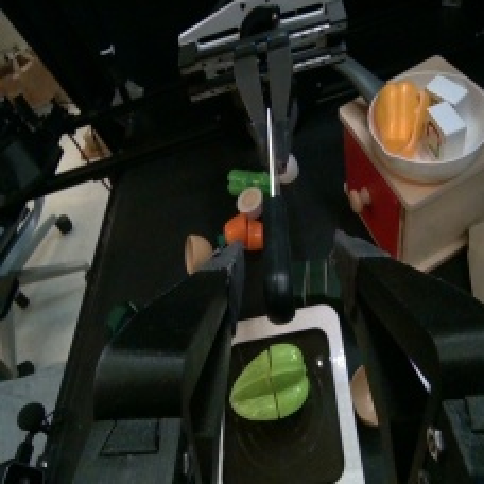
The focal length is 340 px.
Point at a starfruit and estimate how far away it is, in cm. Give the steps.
Pixel: (400, 115)
Edges: (373, 110), (423, 123)
Size in pixels = sqrt((423 - 373)^2 + (123 - 110)^2) = 52 px
Physical size ≈ 4.6 cm
Depth = focal length * physical size / size in pixels = 340 * 4.6 / 52 = 30.1 cm
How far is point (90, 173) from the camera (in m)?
0.63
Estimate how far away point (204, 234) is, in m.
0.50
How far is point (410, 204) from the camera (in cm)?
30.4
